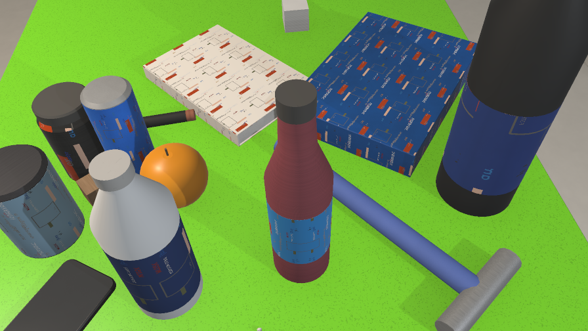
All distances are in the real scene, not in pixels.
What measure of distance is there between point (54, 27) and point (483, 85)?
0.720 metres

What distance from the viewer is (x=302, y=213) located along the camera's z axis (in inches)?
15.85

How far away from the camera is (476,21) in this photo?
192.0cm

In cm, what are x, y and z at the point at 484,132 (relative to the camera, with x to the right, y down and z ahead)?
(18.1, -3.2, 45.6)

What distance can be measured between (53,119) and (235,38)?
1.070 feet

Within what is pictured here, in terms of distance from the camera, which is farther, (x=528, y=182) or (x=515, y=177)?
(x=528, y=182)

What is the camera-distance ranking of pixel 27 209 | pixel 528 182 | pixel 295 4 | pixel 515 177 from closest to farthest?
1. pixel 27 209
2. pixel 515 177
3. pixel 528 182
4. pixel 295 4

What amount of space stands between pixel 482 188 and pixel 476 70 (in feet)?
0.450

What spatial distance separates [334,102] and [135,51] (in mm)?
356

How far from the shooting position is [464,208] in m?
0.541

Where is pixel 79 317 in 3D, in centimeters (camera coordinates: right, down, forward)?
(-21.1, 14.9, 47.0)

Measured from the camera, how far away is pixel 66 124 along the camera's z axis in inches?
20.36

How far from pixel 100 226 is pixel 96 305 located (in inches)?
5.87

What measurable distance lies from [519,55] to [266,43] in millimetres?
462

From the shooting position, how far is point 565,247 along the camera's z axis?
0.515m

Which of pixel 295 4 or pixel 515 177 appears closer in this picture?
pixel 515 177

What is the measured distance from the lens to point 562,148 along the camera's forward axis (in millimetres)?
1465

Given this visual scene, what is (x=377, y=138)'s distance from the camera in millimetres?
573

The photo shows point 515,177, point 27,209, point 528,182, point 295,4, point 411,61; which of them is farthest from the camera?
point 295,4

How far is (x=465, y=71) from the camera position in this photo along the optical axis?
655 millimetres

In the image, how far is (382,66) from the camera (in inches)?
26.14

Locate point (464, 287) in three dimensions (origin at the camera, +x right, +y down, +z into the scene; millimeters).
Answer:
(166, 118, 466)
